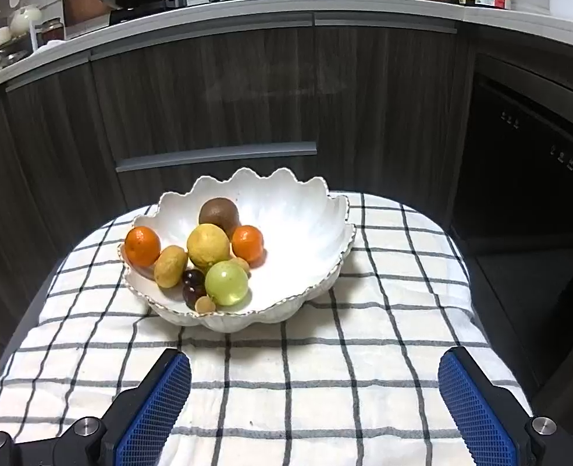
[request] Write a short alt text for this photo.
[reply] A bowl of assorted fruit sits on a table covered with a checked cloth in a kitchen, with two gripper fingers in the foreground.
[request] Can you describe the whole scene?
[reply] A white bowl with a wavy rim holds a mix of round fruits in orange, yellow, green and brown, gathered toward its left side. It rests on a white cloth with dark grid lines, and dark wood-grain cabinets under a pale counter stand behind it. Two black and blue gripper fingers reach in from the bottom corners.
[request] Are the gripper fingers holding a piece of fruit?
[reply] No, the gripper fingers are apart with nothing held between them.
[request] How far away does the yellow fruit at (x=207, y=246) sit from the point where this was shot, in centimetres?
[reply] That's 41.6 cm.
